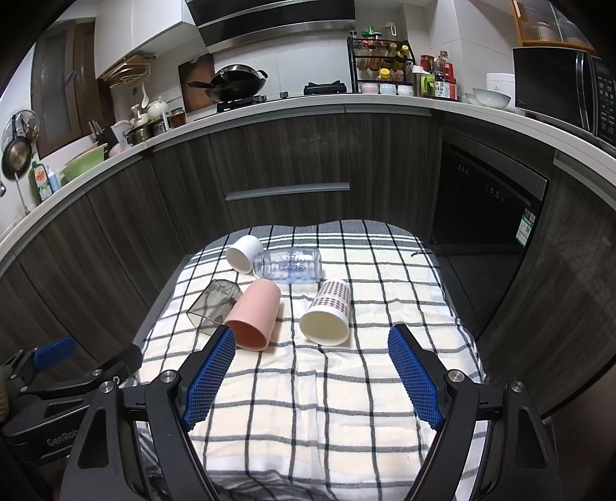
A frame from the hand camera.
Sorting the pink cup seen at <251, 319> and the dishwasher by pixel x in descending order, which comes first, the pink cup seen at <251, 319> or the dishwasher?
the dishwasher
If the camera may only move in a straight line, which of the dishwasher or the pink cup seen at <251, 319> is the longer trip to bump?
the dishwasher
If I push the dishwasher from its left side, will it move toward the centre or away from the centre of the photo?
away from the centre
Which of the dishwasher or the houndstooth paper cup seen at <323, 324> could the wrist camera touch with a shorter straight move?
the houndstooth paper cup
